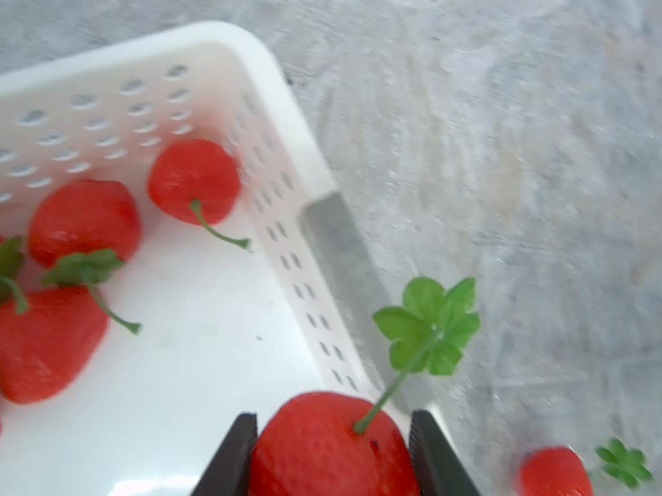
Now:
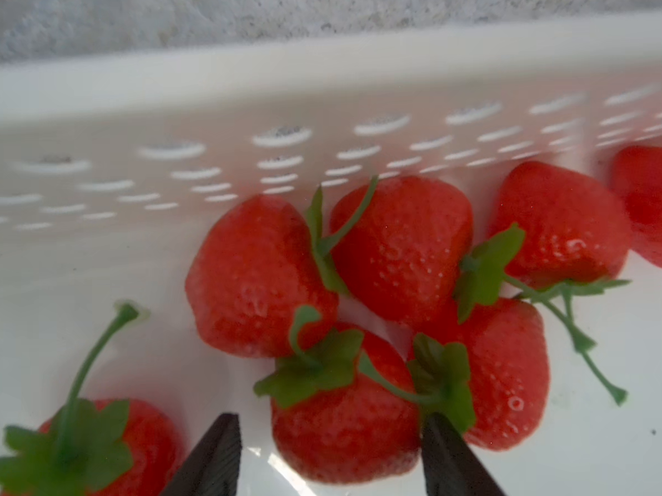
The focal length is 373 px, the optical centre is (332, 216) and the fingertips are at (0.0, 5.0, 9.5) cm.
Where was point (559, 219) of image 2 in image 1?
[46, 222]
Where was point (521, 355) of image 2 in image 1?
[33, 330]
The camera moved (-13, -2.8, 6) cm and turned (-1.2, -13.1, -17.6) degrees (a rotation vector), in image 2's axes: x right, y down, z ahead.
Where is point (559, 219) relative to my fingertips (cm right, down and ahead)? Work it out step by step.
In image 1: (46, 222)
Lens distortion: small
Corrected for the turn = (46, 222) rotated by (1.2, 13.1, 17.6) degrees = (172, 150)
Disparity in x = 172 - 559 = -387 px
Pixels from centre = 172 - 332 = -160 px
Depth = (focal length × move right - pixels from centre × move ahead) / disparity = (373 × (-13) - (-160) × 6) / (-387) = (-4849 - (-960)) / (-387) = -3889 / (-387) = 10.0 cm
Right of the camera = (x - centre x) × depth / focal length = (559 - 332) × 10.0 / 373 = 6.1 cm
Down from the camera = (y - centre y) × depth / focal length = (219 - 216) × 10.0 / 373 = 0.1 cm
From the fingertips = (right, down, depth) - fingertips = (6.1, 0.1, 10.0) - (0.0, 5.0, 9.5) = (6.1, -4.9, 0.5) cm
Is that point where the fingertips would close? no
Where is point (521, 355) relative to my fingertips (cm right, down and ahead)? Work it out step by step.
In image 1: (33, 330)
Lens distortion: small
Corrected for the turn = (33, 330) rotated by (1.2, 13.1, 17.6) degrees = (138, 236)
Disparity in x = 138 - 521 = -383 px
Pixels from centre = 138 - 332 = -194 px
Depth = (focal length × move right - pixels from centre × move ahead) / disparity = (373 × (-13) - (-194) × 6) / (-383) = (-4849 - (-1164)) / (-383) = -3685 / (-383) = 9.6 cm
Right of the camera ≈ 4.9 cm
Down from the camera ≈ 3.4 cm
From the fingertips = (right, down, depth) - fingertips = (4.9, 3.4, 9.6) - (0.0, 5.0, 9.5) = (4.9, -1.6, 0.1) cm
Is that point where the fingertips would close? maybe
